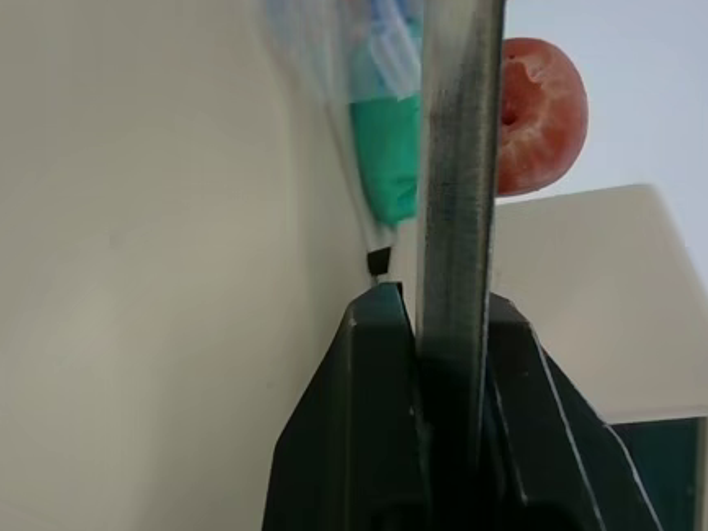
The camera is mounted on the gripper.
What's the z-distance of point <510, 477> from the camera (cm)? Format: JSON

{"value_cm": 5.8}

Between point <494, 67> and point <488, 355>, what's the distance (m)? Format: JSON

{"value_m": 0.031}

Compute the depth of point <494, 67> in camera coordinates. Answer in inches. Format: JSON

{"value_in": 2.4}

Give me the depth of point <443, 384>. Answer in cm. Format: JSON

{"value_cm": 6.6}

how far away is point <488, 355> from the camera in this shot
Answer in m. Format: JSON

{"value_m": 0.071}

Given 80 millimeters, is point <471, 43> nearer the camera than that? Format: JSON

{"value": true}

